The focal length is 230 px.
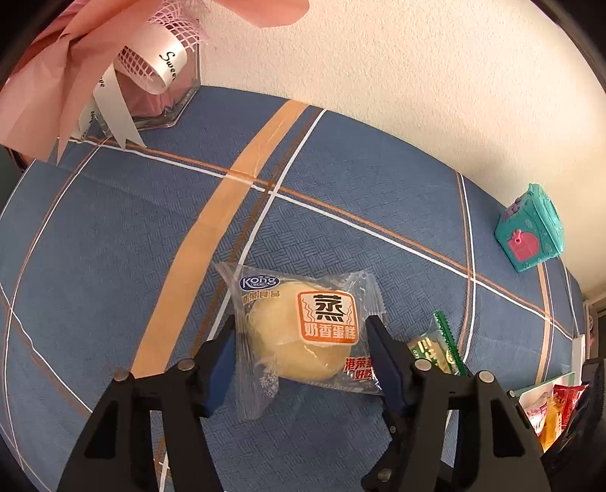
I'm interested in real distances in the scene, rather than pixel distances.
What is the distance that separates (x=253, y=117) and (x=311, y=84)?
83 millimetres

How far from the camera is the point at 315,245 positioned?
0.17m

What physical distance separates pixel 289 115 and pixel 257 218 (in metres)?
0.14

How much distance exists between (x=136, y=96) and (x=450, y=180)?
0.36 m

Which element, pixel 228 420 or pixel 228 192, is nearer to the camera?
pixel 228 420

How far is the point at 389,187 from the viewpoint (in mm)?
205

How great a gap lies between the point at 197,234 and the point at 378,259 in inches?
5.43

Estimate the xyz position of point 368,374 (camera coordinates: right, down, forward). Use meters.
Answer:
(0.033, 0.057, 0.103)

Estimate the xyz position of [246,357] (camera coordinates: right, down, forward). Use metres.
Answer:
(-0.028, 0.048, 0.106)

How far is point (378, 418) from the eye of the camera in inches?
5.16

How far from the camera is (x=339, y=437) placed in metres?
0.12

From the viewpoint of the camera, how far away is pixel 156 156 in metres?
0.18

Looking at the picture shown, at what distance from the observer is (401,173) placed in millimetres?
218

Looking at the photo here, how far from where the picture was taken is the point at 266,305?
10.7 centimetres

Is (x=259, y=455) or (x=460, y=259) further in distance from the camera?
(x=460, y=259)

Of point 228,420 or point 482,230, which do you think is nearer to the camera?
point 228,420

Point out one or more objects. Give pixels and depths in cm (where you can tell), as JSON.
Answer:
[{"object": "blue plaid cloth", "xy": [151, 246], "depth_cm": 14.9}, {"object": "clear wrapper", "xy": [303, 337]}]

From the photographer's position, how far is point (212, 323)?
139 mm
